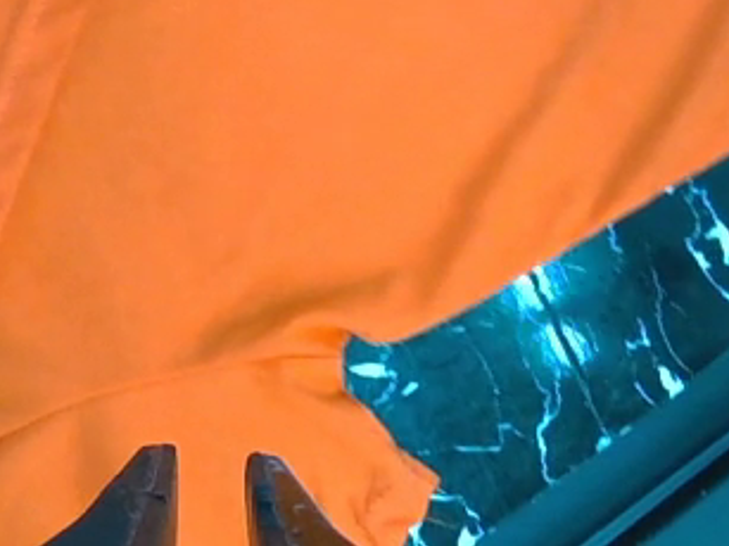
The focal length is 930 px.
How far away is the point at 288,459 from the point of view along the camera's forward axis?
30.2 centimetres

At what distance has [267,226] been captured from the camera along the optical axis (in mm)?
298

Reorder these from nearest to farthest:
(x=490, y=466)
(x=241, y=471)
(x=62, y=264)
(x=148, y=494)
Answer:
(x=148, y=494)
(x=62, y=264)
(x=241, y=471)
(x=490, y=466)

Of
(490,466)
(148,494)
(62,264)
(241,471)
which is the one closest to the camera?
(148,494)

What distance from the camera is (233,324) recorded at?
29.2 centimetres

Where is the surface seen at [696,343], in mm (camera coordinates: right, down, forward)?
(125, 28, 373)

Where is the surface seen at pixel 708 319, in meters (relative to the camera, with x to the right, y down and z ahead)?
(0.129, 0.019, 0.374)

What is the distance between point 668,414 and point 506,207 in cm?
10.9

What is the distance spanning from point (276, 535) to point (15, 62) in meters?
0.208

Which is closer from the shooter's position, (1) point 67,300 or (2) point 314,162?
(1) point 67,300

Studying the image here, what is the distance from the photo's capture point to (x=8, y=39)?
0.261m

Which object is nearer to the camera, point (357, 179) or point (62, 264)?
point (62, 264)

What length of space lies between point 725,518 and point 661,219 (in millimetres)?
123

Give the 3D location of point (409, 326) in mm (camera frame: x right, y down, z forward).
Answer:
(14, 18, 313)

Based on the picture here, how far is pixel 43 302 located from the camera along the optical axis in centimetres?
26.8

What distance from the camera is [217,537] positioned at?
0.294 m

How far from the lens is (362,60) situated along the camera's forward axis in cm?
30.9

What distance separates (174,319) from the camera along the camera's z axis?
0.285 metres

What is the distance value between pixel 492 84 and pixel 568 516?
6.34 inches

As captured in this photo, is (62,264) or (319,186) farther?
(319,186)

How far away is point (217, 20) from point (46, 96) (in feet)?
0.192

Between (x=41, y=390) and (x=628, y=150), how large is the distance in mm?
222

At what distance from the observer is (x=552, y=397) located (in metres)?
0.348
